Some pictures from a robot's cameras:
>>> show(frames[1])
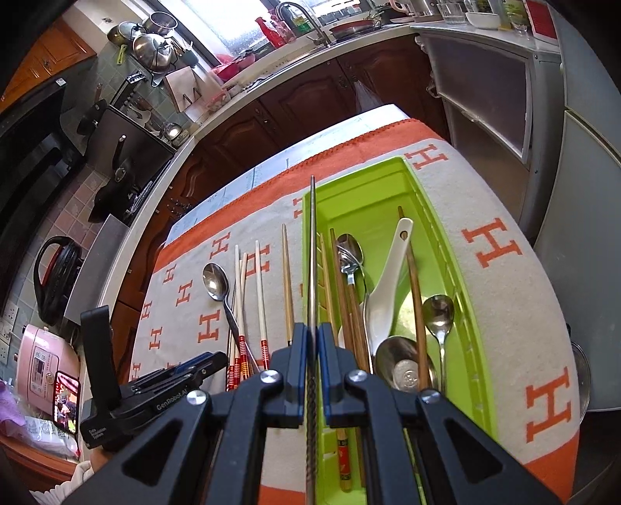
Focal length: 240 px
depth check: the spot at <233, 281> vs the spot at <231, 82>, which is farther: the spot at <231, 82>
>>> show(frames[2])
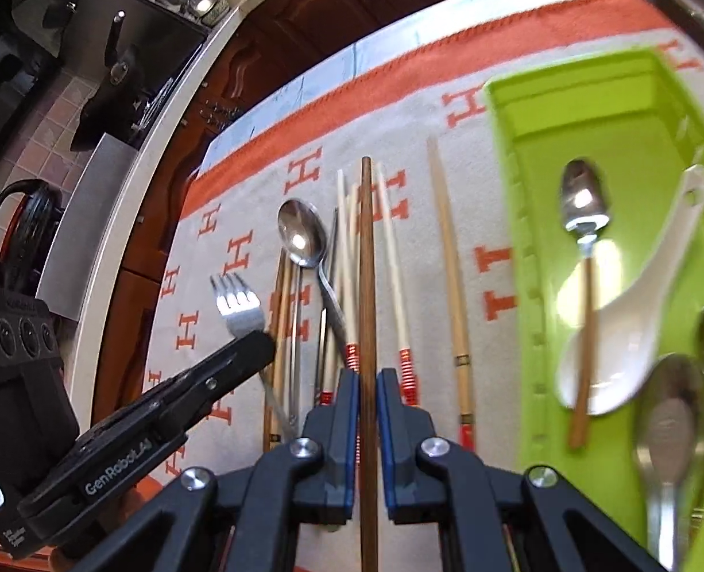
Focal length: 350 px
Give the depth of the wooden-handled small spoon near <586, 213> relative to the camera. around 5.7in
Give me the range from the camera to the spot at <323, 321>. around 9.6in
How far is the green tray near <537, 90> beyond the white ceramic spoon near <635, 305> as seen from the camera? around 1.8in
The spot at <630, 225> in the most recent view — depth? around 5.5in
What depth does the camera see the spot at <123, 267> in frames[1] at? around 19.5in
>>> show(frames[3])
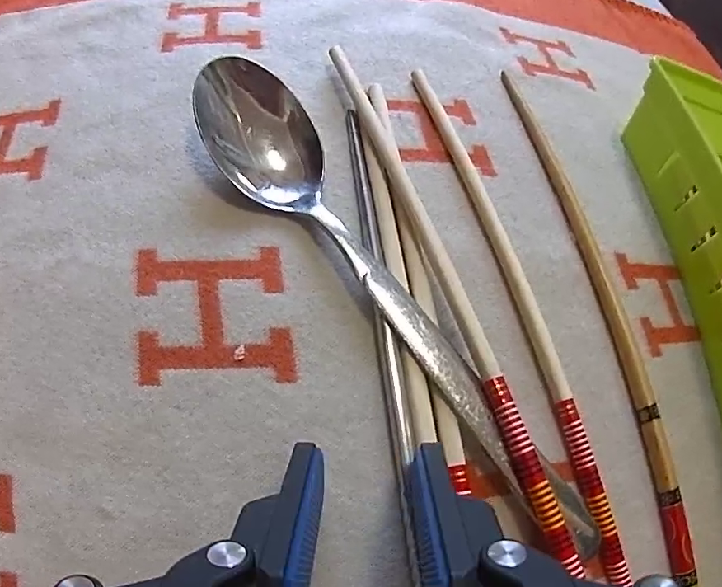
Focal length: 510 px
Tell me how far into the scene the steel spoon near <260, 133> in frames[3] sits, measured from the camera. around 6.4in
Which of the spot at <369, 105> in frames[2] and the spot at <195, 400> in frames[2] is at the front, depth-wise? the spot at <195, 400> in frames[2]
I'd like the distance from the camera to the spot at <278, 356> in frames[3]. around 5.6in
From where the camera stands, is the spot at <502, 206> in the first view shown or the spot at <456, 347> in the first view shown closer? the spot at <456, 347> in the first view shown
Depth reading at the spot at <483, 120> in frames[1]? around 18.9in
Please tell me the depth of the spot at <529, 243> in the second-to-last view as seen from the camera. around 5.7in
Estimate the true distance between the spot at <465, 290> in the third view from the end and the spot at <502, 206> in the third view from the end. around 5.5in
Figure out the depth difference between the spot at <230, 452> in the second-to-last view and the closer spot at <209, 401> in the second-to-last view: around 4.9in
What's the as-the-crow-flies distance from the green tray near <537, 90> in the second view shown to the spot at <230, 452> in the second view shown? around 13.8in
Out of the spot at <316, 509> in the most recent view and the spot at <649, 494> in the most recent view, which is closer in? the spot at <316, 509> in the most recent view
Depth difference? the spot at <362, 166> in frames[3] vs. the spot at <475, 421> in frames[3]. around 1.6in
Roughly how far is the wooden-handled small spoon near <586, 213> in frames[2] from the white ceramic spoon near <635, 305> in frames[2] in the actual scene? around 2.1in
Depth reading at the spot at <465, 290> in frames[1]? around 4.9in
